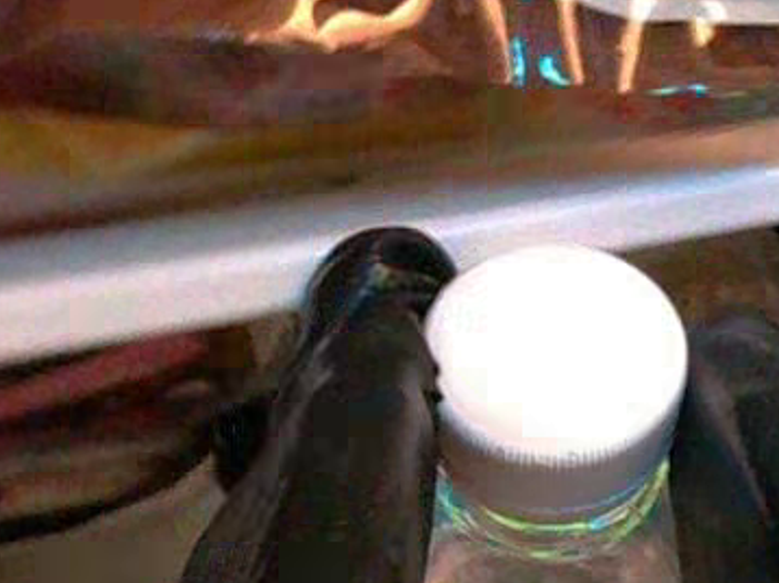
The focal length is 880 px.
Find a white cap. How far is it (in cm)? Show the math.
Pixel: (558, 342)
Endpoints: (545, 247), (577, 511)
Size in the image = √((577 - 545)² + (511 - 247)²) = 266 px
True size ≈ 2.8 cm
Depth = focal length × true size / size in the image = 880 × 2.8 / 266 = 9.3 cm
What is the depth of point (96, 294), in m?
0.111
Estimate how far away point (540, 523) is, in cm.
9.0
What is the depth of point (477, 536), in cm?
10.3
